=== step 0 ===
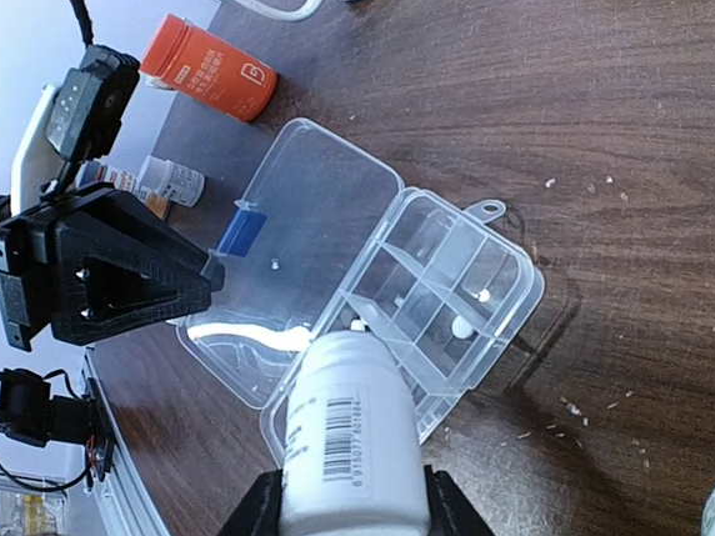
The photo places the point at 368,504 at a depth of 68 millimetres.
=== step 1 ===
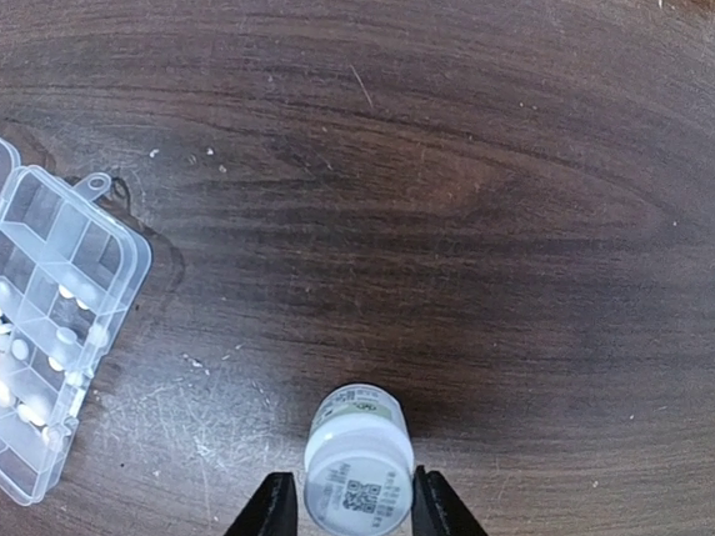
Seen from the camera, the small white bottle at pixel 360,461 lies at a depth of 88 millimetres.
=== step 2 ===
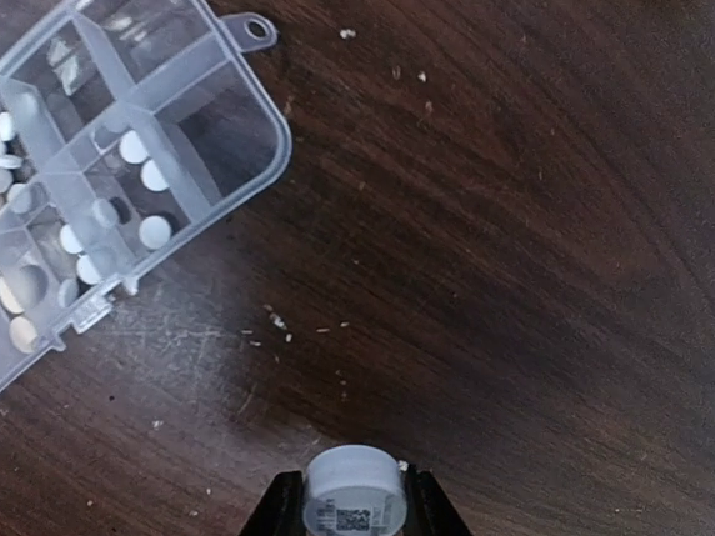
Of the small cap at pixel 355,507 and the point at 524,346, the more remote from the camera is the point at 524,346.
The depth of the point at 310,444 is 116 millimetres.
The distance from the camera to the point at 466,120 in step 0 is 170 millimetres.
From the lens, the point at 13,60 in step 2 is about 73 millimetres away.
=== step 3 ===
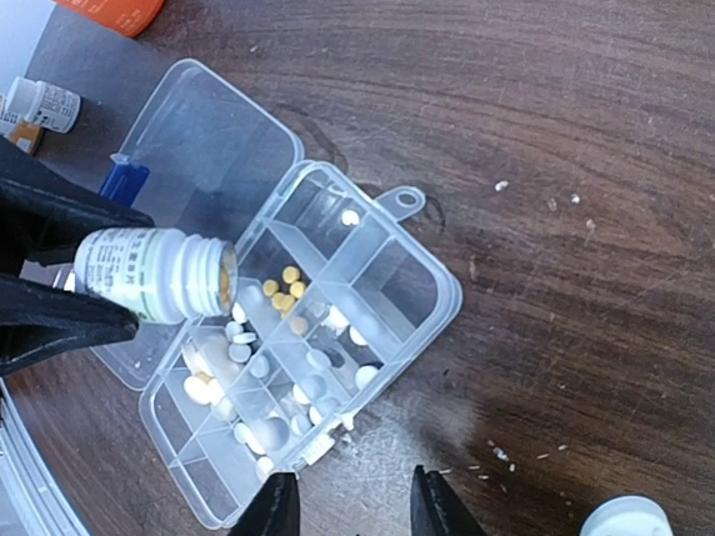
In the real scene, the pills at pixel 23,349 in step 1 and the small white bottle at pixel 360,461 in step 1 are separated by 138 millimetres, point to point.
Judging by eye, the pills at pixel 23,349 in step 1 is 128 millimetres from the camera.
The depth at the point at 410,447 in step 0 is 83 millimetres.
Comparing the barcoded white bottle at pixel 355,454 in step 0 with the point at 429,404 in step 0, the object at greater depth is the point at 429,404 in step 0.
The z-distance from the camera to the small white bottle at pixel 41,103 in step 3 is 241 millimetres.
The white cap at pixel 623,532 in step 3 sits 76 millimetres from the camera.
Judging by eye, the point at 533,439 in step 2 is 125 millimetres from the camera.
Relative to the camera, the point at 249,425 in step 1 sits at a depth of 136 millimetres.
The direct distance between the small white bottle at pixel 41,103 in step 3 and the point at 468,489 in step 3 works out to 355 millimetres.
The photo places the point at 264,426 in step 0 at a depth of 208 millimetres.
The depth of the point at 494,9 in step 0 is 173 millimetres.
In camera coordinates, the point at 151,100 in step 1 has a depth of 134 millimetres.
